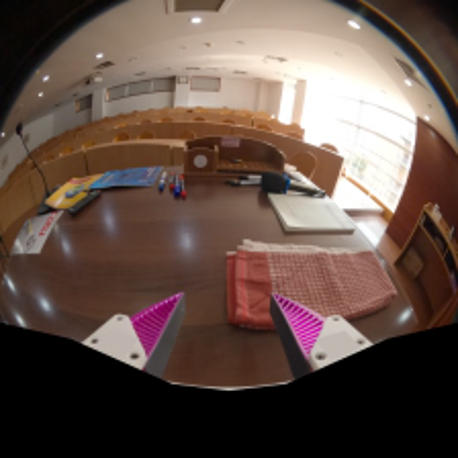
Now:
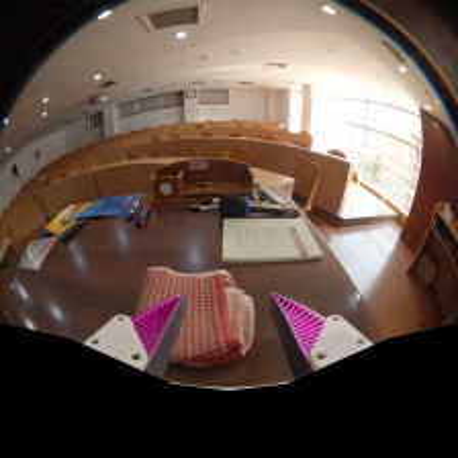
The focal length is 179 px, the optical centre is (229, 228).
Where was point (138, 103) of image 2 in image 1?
[129, 86]
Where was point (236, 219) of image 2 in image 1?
[279, 195]
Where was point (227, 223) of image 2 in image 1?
[274, 198]
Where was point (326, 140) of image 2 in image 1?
[317, 133]
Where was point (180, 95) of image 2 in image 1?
[172, 80]
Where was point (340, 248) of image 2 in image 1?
hidden
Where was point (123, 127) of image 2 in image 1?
[111, 111]
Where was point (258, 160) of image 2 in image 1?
hidden
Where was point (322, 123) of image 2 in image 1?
[312, 117]
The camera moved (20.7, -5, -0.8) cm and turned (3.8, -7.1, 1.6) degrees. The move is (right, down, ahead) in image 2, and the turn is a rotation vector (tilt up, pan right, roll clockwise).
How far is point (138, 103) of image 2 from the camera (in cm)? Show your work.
Same point in image 1: (129, 86)
Lens distortion: too large to triangulate
Depth ≈ 509.7 cm
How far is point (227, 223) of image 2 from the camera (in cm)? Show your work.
Same point in image 1: (274, 198)
Lens distortion: small
Without the rotation = (274, 198) rotated by (-3.8, 7.1, -1.6) degrees = (297, 208)
Parallax in x = 297 - 227 = 70 px
Pixels from centre = 297 - 229 = 68 px
Depth = (focal length × move right - pixels from centre × move ahead) / parallax = (179 × 20.7 - 68 × (-0.8)) / 70 = (3705.3 - (-54.4)) / 70 = 3759.7 / 70 = 53.7 cm
